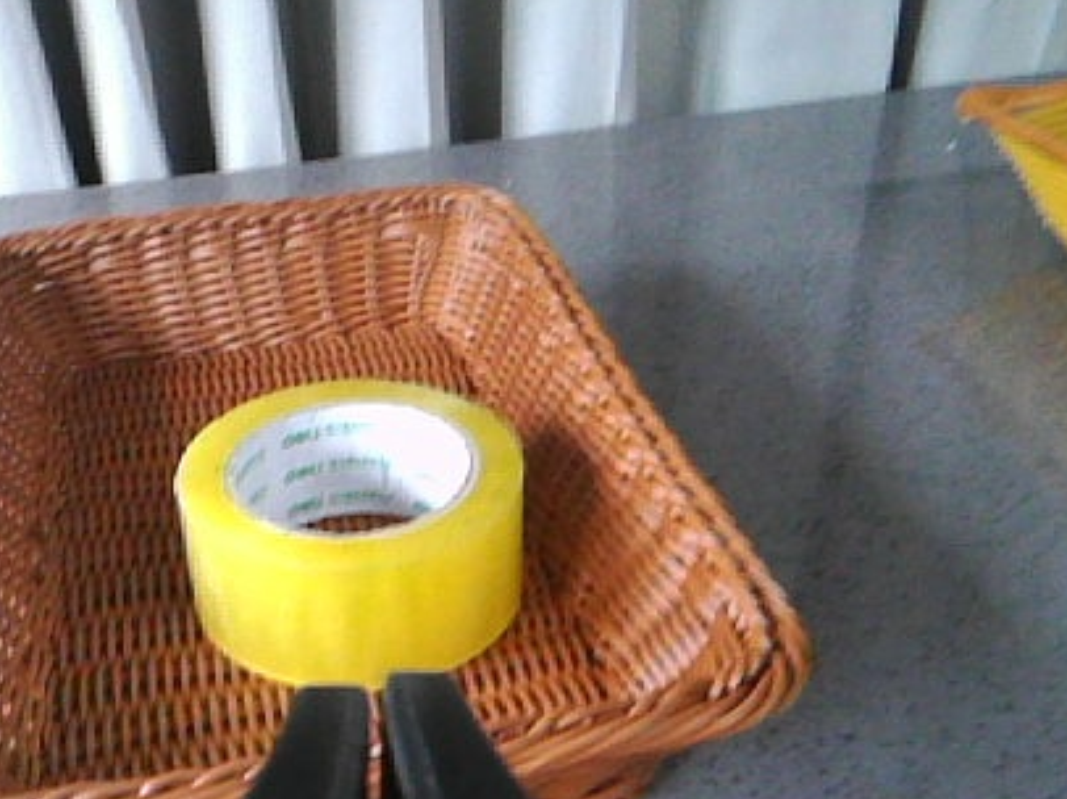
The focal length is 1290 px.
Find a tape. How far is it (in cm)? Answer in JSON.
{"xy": [306, 608], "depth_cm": 37.2}
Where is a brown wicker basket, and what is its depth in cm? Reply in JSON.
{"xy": [48, 729], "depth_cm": 38.8}
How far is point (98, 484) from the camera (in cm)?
49.5
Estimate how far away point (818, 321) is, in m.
0.585
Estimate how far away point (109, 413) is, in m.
0.537
